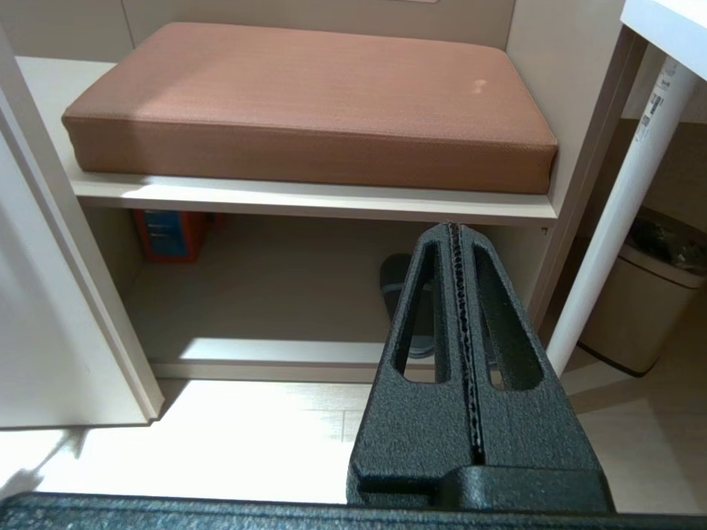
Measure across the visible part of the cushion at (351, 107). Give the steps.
Actual size ≈ 64.7 cm
Edges: (82, 94), (541, 117)
Size in pixels = √((541 - 82)² + (117 - 94)²) = 460 px
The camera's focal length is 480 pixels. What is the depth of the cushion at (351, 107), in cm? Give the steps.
Depth = focal length · actual size / size in pixels = 480 · 64.7 / 460 = 67.5 cm
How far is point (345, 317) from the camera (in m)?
0.970
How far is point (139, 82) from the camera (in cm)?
68.4
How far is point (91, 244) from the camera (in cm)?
62.3
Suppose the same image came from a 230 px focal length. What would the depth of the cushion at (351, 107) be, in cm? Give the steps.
Depth = focal length · actual size / size in pixels = 230 · 64.7 / 460 = 32.4 cm
